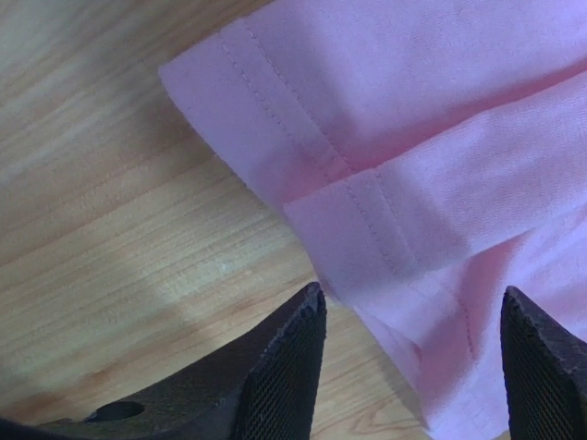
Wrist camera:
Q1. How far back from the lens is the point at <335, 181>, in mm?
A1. approximately 160 mm

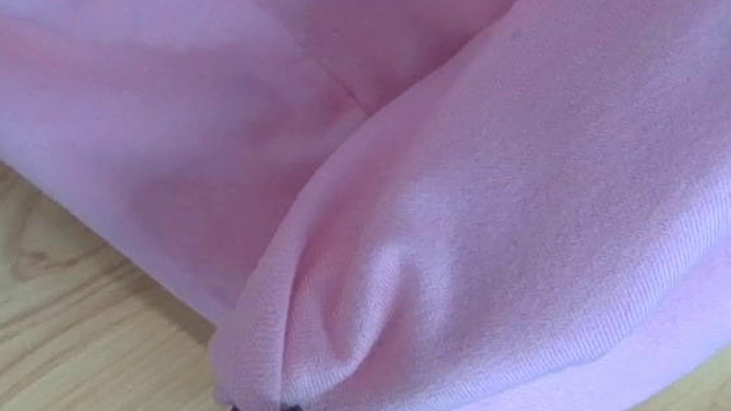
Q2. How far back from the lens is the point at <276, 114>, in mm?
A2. approximately 172 mm

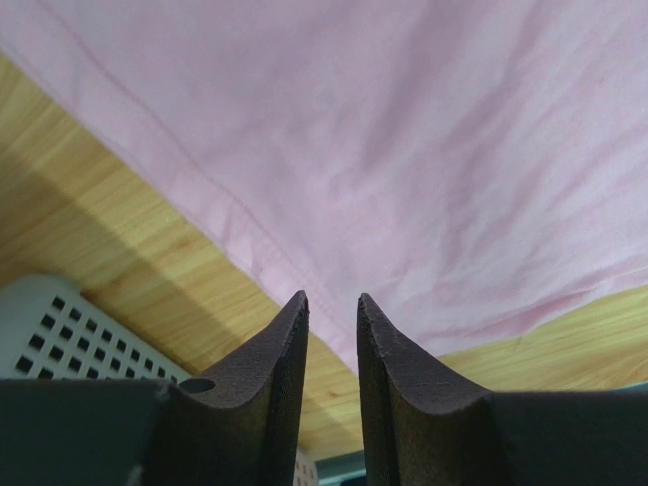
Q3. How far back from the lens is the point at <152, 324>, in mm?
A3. approximately 274 mm

